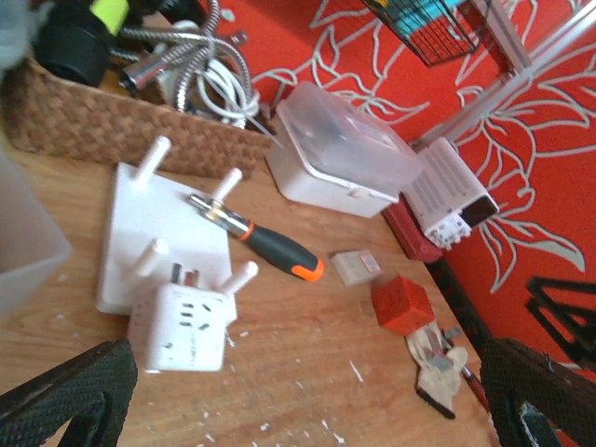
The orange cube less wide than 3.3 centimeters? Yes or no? No
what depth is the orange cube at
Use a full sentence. The z-distance from the camera to the orange cube is 50.8 centimeters.
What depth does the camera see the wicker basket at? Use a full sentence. The depth of the wicker basket is 29.8 centimeters.
